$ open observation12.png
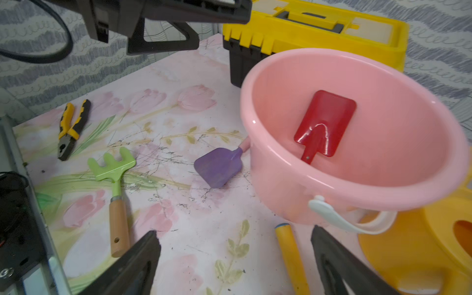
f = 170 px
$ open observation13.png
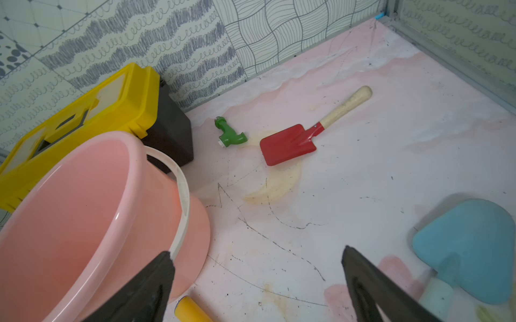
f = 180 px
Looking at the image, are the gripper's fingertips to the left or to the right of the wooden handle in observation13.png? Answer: left
